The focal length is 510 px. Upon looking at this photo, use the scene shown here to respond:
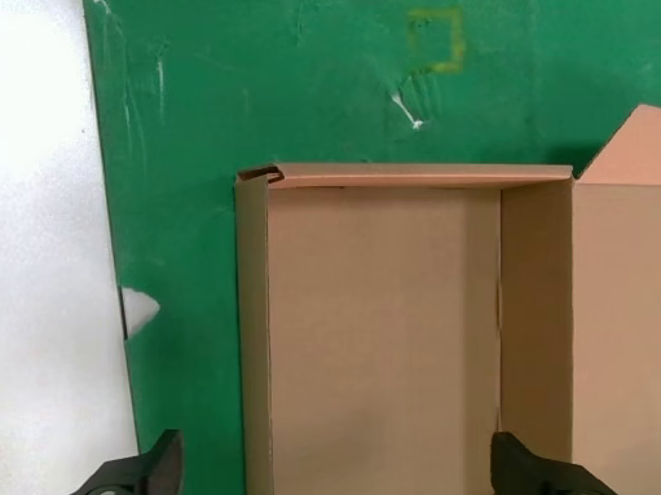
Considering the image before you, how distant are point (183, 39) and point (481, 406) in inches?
11.07

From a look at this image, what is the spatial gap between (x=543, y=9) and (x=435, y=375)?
9.67 inches

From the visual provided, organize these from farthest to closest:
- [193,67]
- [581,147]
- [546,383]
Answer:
[581,147] > [546,383] > [193,67]

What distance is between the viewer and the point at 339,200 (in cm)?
28.0

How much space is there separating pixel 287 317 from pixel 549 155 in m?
0.208

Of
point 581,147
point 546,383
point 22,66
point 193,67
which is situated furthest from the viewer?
point 581,147

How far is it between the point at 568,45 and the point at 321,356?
0.862 feet

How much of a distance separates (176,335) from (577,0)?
33.5cm

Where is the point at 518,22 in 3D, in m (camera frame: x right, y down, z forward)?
(0.118, -0.143, 0.326)

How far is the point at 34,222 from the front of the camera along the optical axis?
0.713 ft

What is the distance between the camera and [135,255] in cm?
23.7

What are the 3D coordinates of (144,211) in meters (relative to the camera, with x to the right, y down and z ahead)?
(-0.089, -0.017, 0.237)

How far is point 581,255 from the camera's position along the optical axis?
0.986 feet

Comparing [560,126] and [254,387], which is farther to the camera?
[560,126]

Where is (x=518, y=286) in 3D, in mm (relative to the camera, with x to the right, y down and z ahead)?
(117, 24, 325)

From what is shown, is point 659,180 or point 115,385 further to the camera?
point 659,180

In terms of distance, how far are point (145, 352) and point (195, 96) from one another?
0.127 m

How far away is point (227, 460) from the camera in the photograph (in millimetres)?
263

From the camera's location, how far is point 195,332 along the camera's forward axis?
0.824 feet

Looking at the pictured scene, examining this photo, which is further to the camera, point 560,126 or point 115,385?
point 560,126

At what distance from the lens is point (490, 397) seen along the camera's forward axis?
0.337 metres

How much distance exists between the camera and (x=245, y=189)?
0.765ft

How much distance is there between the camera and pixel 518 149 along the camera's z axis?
13.09 inches
